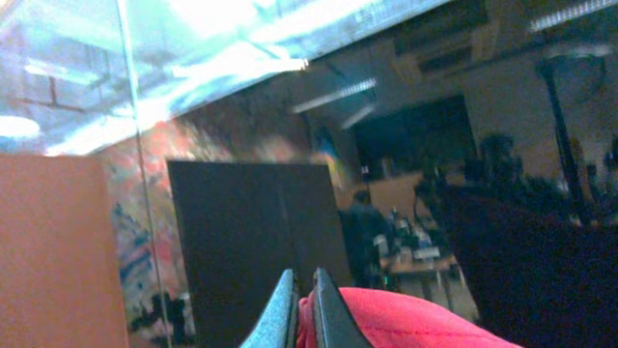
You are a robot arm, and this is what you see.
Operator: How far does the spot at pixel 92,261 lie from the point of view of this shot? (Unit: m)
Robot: 0.485
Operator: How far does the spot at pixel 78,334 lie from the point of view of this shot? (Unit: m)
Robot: 0.452
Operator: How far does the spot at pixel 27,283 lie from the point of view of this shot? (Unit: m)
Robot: 0.418
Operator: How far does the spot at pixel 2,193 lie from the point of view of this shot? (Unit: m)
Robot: 0.416
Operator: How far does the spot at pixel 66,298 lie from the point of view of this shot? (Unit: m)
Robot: 0.448
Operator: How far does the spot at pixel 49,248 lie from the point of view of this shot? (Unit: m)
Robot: 0.445
